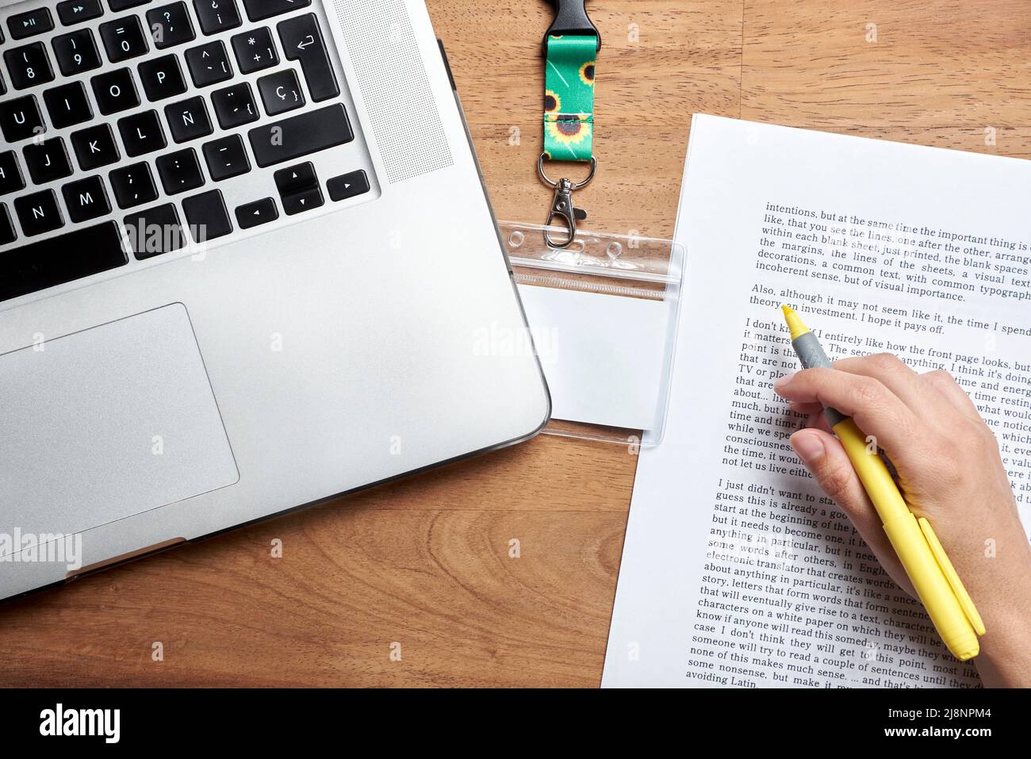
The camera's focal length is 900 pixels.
true distance the yellow highlighter pen at (900, 519) to the metal lanyard clip at (564, 202) (mm): 185
depth to the yellow highlighter pen at (900, 519) (mm): 349
the clear plastic card holder at (601, 327) depth from viewpoint (mm): 381
the metal lanyard clip at (564, 202) range from camera (mm): 380
distant one of the sheet of paper at (599, 354), the black key at (300, 135): sheet of paper
